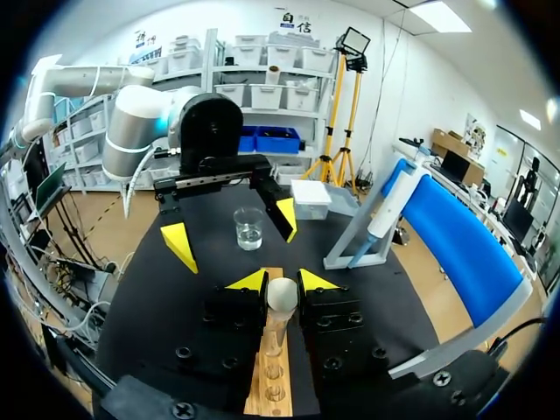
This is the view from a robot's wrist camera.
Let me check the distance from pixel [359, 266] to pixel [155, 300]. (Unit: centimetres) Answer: 45.6cm
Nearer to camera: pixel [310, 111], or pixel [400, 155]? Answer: Pixel [400, 155]
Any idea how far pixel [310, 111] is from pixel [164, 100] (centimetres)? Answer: 160.2cm
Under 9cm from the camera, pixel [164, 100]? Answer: No
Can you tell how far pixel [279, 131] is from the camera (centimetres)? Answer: 201.2cm
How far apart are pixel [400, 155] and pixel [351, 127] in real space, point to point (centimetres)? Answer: 177.6cm
